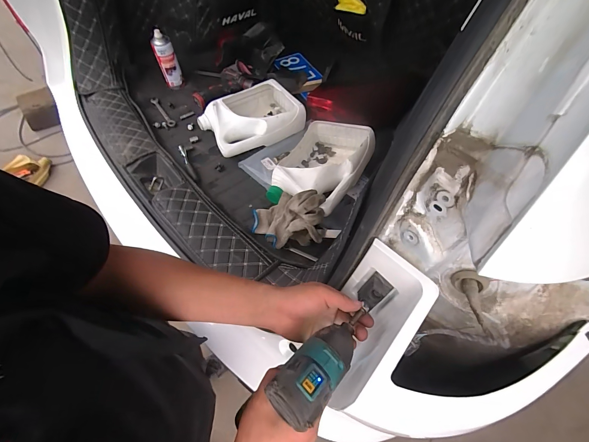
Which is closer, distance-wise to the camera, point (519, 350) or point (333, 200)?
point (519, 350)

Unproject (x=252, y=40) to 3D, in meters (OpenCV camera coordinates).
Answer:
(-0.150, -0.645, 1.001)

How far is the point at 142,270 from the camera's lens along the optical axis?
353 millimetres

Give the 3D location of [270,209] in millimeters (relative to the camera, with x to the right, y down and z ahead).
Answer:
(-62, -30, 739)

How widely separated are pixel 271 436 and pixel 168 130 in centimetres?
91.7

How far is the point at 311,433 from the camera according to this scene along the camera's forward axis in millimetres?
304

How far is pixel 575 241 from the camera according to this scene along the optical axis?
0.596 feet

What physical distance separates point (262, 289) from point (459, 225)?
0.794 feet

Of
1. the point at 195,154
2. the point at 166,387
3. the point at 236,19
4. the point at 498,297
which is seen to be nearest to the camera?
the point at 166,387

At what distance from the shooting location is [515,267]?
0.599 ft

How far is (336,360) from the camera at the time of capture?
297mm

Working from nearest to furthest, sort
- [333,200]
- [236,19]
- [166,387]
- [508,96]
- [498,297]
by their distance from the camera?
[508,96] → [166,387] → [498,297] → [333,200] → [236,19]

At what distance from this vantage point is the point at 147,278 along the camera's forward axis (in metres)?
0.352

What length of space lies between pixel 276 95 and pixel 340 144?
0.290 m

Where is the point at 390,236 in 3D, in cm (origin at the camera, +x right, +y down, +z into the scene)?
(12.0, 2.0, 35.0)

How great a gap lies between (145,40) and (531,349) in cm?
142.8

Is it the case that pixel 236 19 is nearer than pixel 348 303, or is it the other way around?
pixel 348 303

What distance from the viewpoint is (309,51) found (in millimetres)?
1136

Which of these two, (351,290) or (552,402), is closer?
(351,290)

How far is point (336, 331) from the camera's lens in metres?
0.331

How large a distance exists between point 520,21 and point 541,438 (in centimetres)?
157.5

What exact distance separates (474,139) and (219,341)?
612 mm

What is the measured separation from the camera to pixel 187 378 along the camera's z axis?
14.77 inches
